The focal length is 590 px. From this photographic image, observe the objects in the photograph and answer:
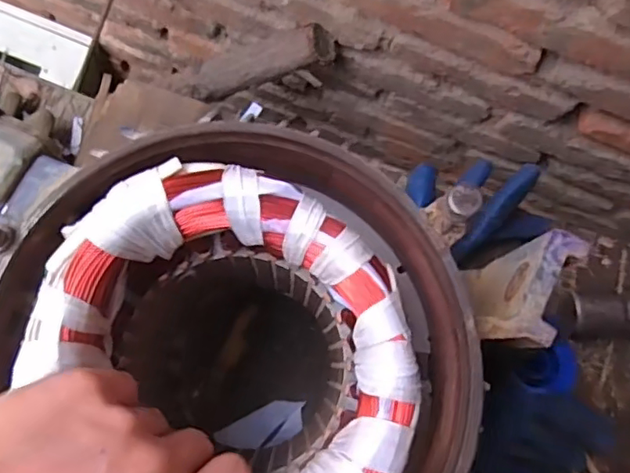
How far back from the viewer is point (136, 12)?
2.848ft

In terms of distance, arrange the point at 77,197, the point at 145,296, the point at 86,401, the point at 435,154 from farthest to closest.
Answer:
the point at 435,154
the point at 145,296
the point at 77,197
the point at 86,401

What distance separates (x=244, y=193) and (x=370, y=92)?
2.012 feet

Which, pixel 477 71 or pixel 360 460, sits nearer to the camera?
pixel 360 460

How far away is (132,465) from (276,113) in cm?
86.7

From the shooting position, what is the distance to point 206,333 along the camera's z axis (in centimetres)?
49.0

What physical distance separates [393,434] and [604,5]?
0.478 meters

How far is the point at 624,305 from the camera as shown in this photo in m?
0.498

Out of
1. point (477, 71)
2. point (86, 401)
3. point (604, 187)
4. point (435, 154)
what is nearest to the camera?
point (86, 401)

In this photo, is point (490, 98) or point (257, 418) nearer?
point (257, 418)

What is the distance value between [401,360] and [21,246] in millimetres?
180

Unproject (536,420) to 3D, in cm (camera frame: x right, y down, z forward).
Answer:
(16.1, 13.4, 43.5)

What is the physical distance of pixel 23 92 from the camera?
0.547 m

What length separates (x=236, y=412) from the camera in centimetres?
50.7

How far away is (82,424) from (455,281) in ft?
0.542

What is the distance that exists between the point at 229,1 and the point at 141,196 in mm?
569

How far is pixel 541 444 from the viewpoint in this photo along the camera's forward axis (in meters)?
0.433

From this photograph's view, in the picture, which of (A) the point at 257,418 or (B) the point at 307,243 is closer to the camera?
(B) the point at 307,243

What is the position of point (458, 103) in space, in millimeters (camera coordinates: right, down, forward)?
(189, -176, 784)

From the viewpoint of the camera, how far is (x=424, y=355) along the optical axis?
0.318 m

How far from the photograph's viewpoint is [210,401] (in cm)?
50.6

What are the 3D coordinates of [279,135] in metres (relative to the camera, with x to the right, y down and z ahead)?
(-0.017, -0.048, 0.279)

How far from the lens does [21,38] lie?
0.983 metres
